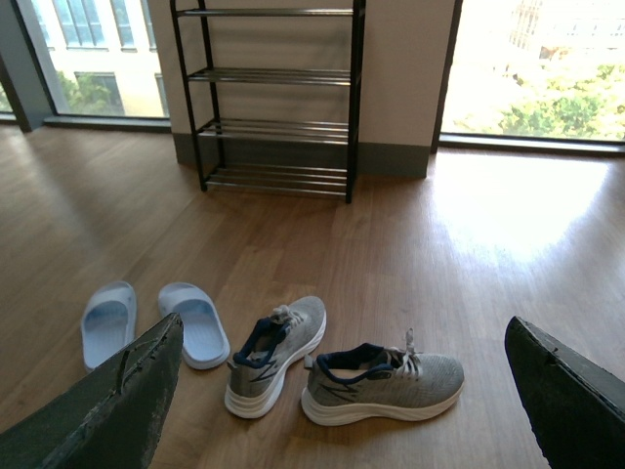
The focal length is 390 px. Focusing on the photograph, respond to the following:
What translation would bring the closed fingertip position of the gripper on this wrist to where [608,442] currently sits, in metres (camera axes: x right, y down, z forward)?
(0.045, 0.013, -0.032)

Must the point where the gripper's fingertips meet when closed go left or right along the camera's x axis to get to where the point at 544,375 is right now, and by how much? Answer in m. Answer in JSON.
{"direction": "right", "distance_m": 0.042}

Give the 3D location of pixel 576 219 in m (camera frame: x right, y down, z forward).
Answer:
(0.773, -0.058, 1.128)

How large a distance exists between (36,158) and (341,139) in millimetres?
1238

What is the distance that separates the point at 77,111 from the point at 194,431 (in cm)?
210.1

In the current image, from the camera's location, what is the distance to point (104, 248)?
1023 mm

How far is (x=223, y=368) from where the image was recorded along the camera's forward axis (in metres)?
0.70

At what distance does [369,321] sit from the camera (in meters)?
0.79

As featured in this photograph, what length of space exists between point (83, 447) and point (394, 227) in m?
1.08

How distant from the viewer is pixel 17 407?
0.64 metres

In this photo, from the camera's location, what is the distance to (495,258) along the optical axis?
0.97m

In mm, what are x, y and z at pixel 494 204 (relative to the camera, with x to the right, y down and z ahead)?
(570, -108, 1214)

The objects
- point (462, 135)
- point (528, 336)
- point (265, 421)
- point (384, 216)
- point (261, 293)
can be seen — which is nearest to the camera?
point (528, 336)

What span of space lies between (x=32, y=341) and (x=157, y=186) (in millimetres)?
698

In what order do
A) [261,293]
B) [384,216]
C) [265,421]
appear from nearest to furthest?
[265,421]
[261,293]
[384,216]

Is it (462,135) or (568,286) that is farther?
(462,135)

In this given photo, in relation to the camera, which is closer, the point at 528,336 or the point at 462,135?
the point at 528,336

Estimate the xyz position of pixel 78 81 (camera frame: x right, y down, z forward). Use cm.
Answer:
(-122.1, -82.2, 201.0)

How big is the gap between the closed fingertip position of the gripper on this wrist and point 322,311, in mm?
643

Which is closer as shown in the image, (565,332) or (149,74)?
(565,332)

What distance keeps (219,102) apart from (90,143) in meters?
0.76

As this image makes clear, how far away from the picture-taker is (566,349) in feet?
0.27

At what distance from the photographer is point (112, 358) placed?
0.08 m

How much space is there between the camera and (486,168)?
4.726 feet

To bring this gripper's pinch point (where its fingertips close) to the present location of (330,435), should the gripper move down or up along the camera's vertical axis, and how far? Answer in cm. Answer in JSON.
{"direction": "down", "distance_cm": 28.1}

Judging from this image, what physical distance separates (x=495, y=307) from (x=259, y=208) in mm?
706

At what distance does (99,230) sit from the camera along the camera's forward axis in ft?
3.60
